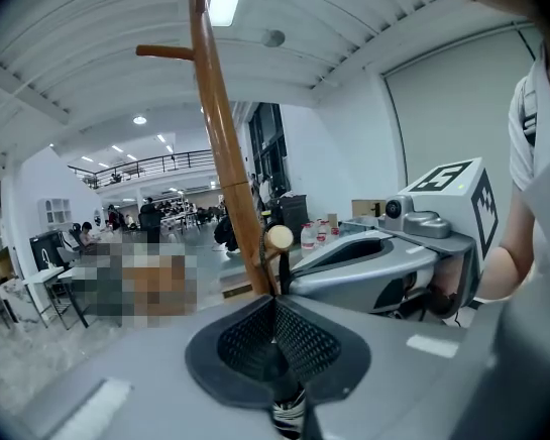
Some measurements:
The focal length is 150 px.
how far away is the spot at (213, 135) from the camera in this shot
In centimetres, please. 14.7
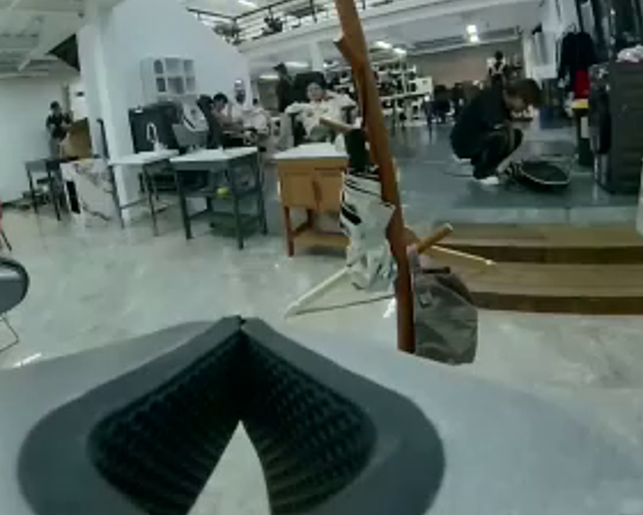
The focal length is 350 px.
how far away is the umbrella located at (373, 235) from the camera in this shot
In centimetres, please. 56.3
